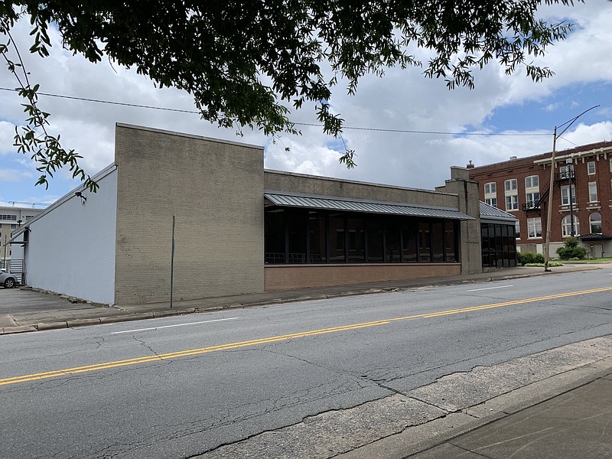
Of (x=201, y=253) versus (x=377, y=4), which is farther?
(x=201, y=253)

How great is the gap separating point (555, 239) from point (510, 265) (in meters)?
31.5

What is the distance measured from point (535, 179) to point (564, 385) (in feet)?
205

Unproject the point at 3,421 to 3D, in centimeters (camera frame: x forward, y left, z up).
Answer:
(482, 311, -197)

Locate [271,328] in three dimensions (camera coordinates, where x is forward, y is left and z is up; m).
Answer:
(10.20, 0.74, -2.15)

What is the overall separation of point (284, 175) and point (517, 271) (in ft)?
54.1

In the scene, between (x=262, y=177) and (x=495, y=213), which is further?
(x=495, y=213)

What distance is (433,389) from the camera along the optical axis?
586 centimetres

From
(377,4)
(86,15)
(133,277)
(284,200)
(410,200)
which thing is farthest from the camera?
(410,200)

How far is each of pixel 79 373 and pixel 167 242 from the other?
11.2 metres

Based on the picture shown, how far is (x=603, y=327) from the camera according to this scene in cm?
978

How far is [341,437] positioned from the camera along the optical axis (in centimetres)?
443

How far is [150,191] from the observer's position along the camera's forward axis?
17.2 metres

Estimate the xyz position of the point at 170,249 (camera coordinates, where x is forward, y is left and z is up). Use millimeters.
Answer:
(17594, 5091, -731)

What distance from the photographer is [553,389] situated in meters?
5.55

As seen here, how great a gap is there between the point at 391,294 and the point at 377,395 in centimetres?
1262

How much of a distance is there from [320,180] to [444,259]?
10.2 metres

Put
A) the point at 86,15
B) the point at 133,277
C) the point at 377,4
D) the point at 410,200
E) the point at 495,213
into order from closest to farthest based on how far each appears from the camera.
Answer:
the point at 86,15
the point at 377,4
the point at 133,277
the point at 410,200
the point at 495,213

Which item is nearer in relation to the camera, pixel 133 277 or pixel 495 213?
pixel 133 277

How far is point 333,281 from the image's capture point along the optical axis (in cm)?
2242

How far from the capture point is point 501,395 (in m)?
5.51

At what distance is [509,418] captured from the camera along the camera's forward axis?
4.59m

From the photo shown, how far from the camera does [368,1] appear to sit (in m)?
4.65
